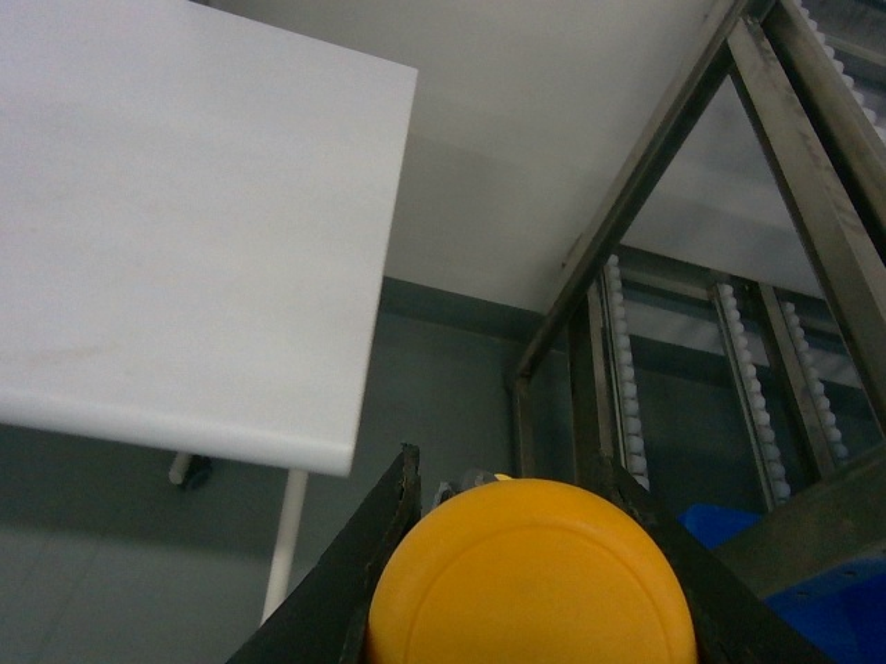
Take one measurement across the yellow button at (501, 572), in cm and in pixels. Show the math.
Actual size ≈ 3.5 cm
Endpoints: (384, 572), (672, 572)
Size in pixels = 672 - 384 = 288 px
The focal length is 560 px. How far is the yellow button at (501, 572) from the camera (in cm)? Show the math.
Distance from the camera = focal length * actual size / size in pixels = 560 * 3.5 / 288 = 6.8 cm
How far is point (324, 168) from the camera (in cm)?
44.4
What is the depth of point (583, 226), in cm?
117.1
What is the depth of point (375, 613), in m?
0.063
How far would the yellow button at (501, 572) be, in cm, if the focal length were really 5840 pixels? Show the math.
Distance from the camera = focal length * actual size / size in pixels = 5840 * 3.5 / 288 = 71.0 cm
